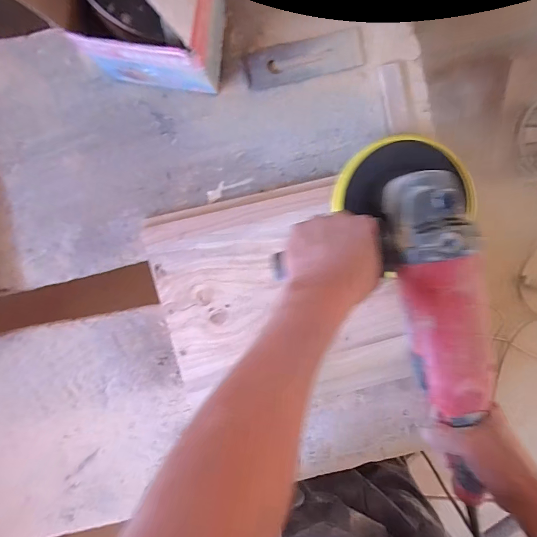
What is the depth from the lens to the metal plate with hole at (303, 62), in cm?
42.5
